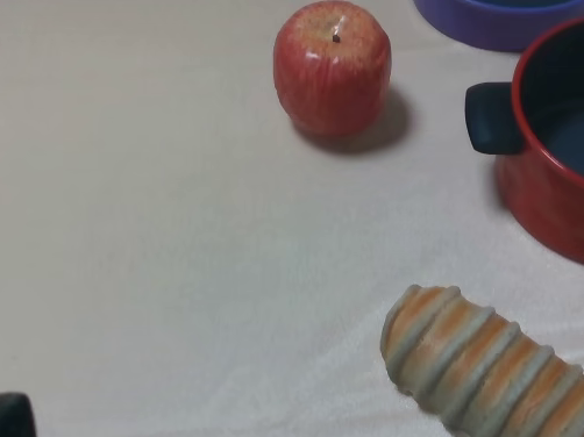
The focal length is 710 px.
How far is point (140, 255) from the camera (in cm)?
43.9
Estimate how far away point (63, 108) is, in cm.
50.8
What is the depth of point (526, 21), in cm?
49.1
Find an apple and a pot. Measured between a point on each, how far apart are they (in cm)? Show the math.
Apple: at (333, 69), depth ≈ 42.1 cm
Pot: at (583, 150), depth ≈ 46.2 cm
Offset across the image ≈ 17.0 cm
Depth offset = 46.2 - 42.1 = 4.1 cm
Distance = sqrt(offset across the image^2 + depth offset^2) = sqrt(17.0^2 + 4.1^2) = 17.5 cm
